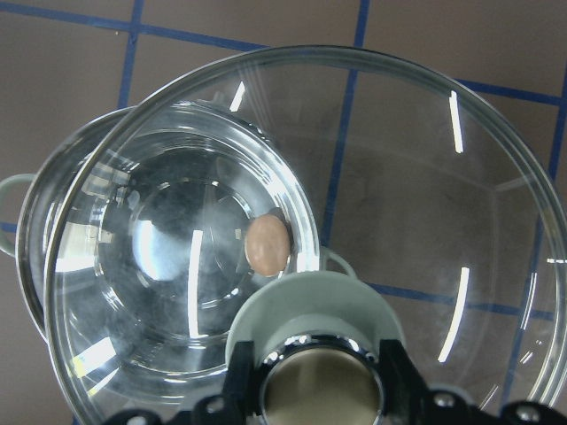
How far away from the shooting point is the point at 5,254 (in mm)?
452

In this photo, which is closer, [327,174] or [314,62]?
[314,62]

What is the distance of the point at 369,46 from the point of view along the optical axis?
1.470 ft

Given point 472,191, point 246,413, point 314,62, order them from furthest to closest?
point 472,191
point 314,62
point 246,413

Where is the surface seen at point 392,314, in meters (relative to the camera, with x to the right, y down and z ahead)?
(0.041, 0.041, 0.161)

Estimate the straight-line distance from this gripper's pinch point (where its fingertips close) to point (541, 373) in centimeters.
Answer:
11.3

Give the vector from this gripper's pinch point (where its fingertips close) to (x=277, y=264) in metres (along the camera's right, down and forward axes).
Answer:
(-0.020, -0.016, 0.169)

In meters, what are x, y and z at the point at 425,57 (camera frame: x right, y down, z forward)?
(0.150, -0.167, 0.449)

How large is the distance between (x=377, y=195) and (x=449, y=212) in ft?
0.265

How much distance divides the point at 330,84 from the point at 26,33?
336mm

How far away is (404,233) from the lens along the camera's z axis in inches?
17.94

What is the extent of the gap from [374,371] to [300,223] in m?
0.186

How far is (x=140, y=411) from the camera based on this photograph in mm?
104

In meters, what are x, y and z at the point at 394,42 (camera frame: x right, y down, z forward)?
(0.116, -0.184, 0.447)

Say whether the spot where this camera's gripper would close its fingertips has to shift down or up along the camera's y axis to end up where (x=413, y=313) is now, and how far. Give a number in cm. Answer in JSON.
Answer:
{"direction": "down", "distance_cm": 5.7}

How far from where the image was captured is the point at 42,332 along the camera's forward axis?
318 millimetres

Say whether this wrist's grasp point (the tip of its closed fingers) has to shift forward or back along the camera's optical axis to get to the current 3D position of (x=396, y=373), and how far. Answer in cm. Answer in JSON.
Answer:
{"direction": "back", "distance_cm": 2.8}

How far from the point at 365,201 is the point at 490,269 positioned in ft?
0.517

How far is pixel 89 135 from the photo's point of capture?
0.299 metres

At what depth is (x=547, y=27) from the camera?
1.471 ft

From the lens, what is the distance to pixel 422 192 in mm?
452

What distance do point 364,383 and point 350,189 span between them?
0.334 metres

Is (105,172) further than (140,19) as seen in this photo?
No

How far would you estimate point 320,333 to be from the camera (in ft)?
0.450

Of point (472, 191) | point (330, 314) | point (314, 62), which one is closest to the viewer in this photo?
point (330, 314)

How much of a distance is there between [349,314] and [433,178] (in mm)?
329

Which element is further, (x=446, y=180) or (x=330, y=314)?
(x=446, y=180)
